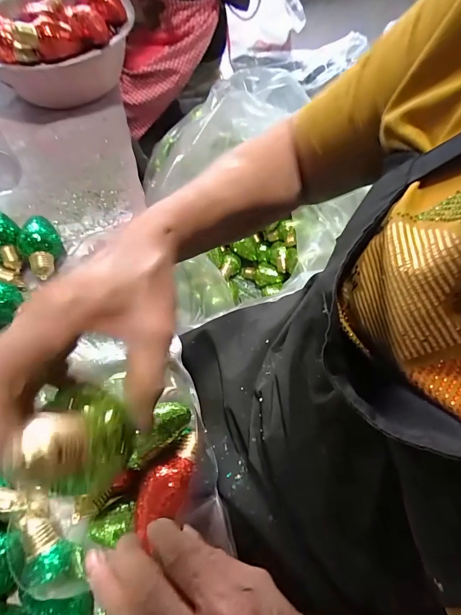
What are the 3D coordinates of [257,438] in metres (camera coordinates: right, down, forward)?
(0.026, 0.131, 0.357)

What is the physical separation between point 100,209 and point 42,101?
284 mm

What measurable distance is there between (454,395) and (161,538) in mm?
169

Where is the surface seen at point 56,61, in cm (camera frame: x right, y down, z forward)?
(-26.9, -37.9, 55.5)

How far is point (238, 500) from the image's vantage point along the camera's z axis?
375 millimetres

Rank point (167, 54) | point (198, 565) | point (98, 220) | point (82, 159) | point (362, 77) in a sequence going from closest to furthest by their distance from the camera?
point (198, 565) → point (362, 77) → point (98, 220) → point (82, 159) → point (167, 54)

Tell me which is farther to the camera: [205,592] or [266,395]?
[266,395]

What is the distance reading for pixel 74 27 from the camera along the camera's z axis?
1.830ft

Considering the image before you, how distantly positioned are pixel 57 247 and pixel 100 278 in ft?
1.147

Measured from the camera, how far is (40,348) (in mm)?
155

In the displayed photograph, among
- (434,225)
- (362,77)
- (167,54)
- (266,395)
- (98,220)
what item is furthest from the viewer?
(167,54)

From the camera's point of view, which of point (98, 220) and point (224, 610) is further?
point (98, 220)

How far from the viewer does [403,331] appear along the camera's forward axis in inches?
6.36

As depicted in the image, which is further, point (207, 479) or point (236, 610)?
point (207, 479)

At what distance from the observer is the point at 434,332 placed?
15.3cm

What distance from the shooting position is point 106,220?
527mm

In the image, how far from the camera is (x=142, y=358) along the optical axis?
0.603 feet

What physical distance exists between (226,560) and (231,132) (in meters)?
0.662

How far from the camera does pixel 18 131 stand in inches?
24.31

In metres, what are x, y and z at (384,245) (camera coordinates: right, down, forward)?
(0.076, -0.030, 0.175)

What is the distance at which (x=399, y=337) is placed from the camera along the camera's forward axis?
0.163 meters

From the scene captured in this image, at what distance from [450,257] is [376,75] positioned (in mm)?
152

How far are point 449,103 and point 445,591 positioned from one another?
0.215 meters
